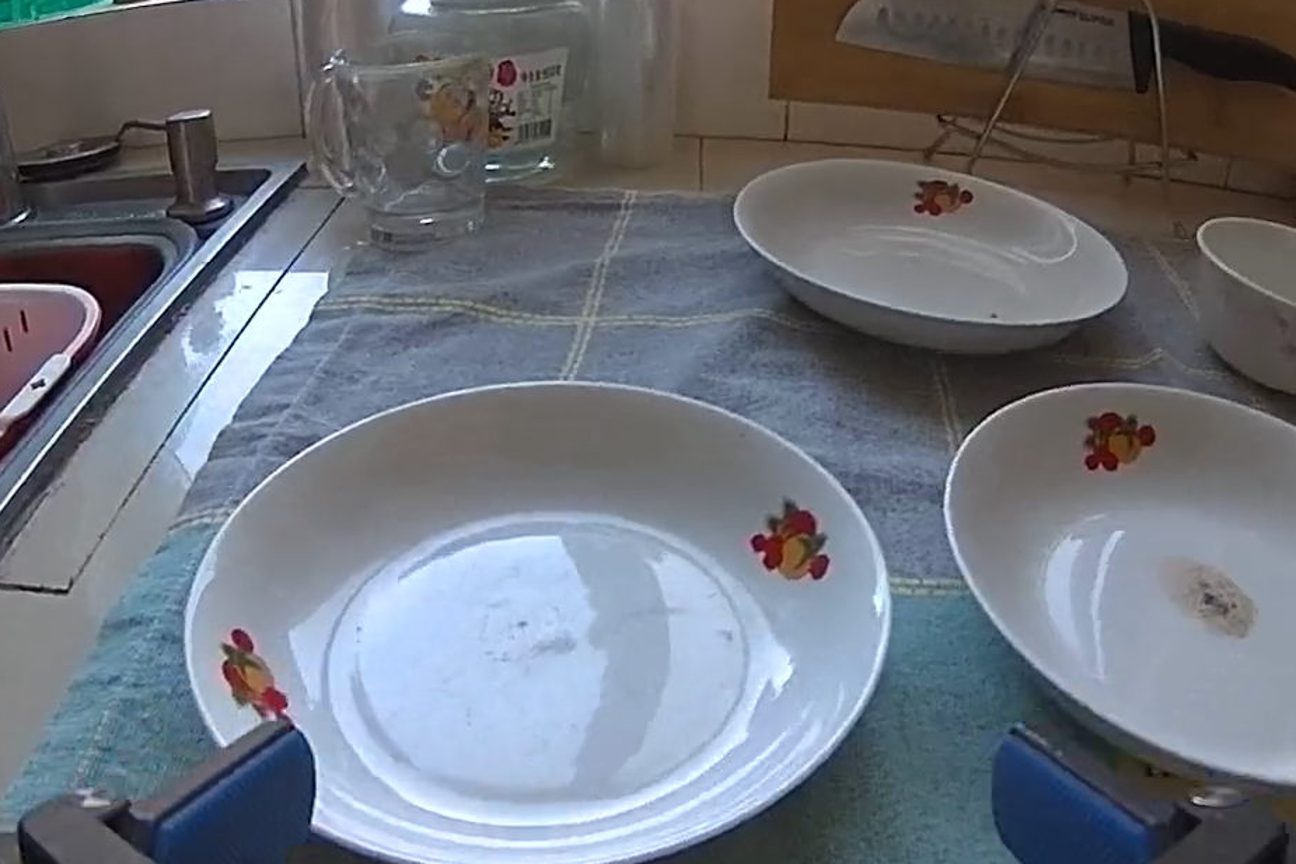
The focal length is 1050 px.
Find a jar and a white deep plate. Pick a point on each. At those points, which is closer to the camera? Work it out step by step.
Jar: pixel (499, 3), depth ≈ 52.1 cm
White deep plate: pixel (545, 629), depth ≈ 28.3 cm
Comparison: 28.3 < 52.1
Closer to the camera: white deep plate
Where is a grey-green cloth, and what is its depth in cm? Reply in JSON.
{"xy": [562, 287], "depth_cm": 45.7}
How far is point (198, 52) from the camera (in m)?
0.626
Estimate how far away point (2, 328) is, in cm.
48.8
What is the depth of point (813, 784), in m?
0.244
